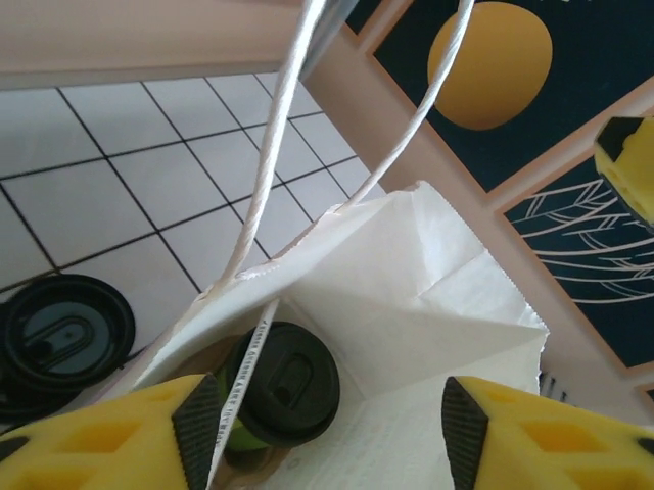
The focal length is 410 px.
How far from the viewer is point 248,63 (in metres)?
0.665

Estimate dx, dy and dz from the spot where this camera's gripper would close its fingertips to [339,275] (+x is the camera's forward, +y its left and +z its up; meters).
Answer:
(0.190, -0.009, 0.015)

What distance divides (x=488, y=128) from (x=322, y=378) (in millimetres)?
503

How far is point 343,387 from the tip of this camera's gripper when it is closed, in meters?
0.254

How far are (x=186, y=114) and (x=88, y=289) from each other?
0.292 meters

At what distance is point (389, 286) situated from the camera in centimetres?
26.2

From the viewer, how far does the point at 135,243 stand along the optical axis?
1.320 feet

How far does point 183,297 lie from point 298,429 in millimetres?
192

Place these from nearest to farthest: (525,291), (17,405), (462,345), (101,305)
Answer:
(462,345) < (17,405) < (101,305) < (525,291)

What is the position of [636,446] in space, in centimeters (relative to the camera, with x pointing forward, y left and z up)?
(6.2, -4.8, -3.1)

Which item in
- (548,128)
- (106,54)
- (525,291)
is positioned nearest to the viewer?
(106,54)

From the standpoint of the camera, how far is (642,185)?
206mm

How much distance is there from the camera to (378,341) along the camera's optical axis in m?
0.294

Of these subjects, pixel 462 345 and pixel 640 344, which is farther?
pixel 640 344

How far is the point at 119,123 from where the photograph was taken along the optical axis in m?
0.461

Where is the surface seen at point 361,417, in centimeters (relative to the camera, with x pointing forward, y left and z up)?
(31.2, -2.8, -13.1)

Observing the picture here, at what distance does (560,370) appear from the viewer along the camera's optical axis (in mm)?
693

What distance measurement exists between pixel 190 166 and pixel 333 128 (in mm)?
304

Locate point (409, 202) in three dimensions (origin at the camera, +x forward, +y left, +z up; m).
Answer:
(0.228, -0.047, 0.025)

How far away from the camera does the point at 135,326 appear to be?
328mm

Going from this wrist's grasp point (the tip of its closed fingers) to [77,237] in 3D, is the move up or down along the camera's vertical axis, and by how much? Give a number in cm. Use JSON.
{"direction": "up", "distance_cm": 4.3}

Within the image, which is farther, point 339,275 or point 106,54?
point 106,54

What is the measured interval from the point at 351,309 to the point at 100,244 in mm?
252

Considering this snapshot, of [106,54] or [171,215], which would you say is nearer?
[171,215]

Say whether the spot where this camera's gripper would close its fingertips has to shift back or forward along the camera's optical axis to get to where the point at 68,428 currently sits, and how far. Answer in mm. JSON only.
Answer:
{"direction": "back", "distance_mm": 26}

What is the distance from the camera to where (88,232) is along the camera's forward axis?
0.381 m

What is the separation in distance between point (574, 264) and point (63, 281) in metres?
0.668
